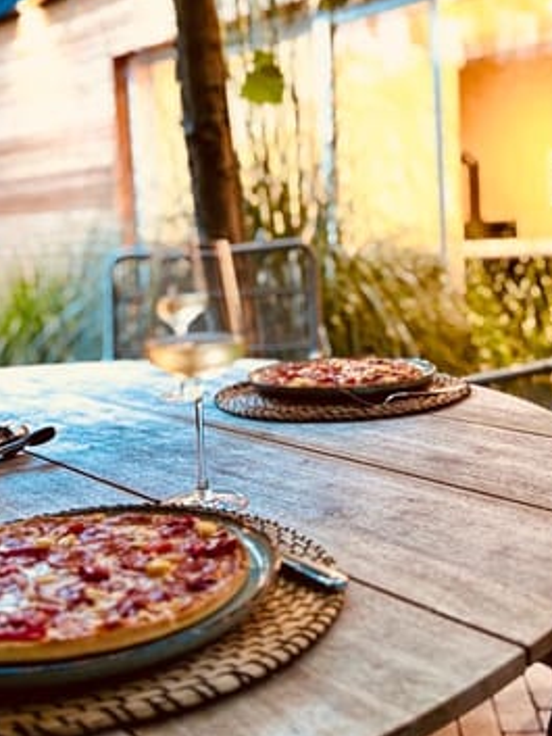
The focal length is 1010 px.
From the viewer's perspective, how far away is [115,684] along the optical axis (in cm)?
63

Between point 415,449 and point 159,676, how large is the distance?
57 cm

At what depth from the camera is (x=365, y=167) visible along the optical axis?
4.51 metres

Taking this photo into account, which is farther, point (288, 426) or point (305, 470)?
point (288, 426)

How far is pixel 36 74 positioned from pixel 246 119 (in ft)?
11.6

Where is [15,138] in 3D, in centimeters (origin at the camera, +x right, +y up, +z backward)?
(-188, 166, -719)

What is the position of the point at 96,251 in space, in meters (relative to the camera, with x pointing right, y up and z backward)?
(-0.93, 0.61, -5.22)

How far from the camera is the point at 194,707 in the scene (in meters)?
0.61

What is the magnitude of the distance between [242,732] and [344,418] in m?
0.73

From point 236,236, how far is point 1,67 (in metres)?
5.34

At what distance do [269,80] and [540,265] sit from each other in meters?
1.87

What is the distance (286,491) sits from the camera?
1020 millimetres

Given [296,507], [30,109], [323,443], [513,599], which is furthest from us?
[30,109]

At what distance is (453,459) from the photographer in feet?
3.60

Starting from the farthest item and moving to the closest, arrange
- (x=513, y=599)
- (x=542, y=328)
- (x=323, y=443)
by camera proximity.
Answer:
(x=542, y=328) > (x=323, y=443) > (x=513, y=599)

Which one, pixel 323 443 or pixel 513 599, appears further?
pixel 323 443

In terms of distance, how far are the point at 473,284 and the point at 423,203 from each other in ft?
1.56

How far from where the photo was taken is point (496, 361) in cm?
413

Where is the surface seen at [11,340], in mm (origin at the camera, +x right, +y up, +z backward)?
(-1260, 133, -4826)

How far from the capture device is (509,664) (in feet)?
2.09

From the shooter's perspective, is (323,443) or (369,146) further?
(369,146)

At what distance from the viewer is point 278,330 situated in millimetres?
2719

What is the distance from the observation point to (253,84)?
2751mm
